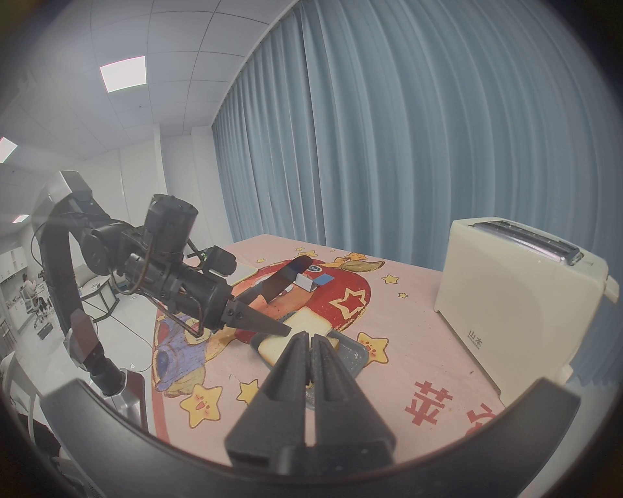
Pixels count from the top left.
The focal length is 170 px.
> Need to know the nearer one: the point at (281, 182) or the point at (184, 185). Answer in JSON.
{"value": "point at (281, 182)"}
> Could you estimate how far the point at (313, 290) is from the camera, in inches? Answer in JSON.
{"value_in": 15.0}
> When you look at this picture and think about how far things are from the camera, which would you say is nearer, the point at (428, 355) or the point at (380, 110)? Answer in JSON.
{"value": "point at (428, 355)"}
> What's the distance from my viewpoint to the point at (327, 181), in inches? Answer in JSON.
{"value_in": 45.1}
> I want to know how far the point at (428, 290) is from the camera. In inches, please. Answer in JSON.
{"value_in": 12.1}
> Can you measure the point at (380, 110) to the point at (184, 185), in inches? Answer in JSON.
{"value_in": 159.7}
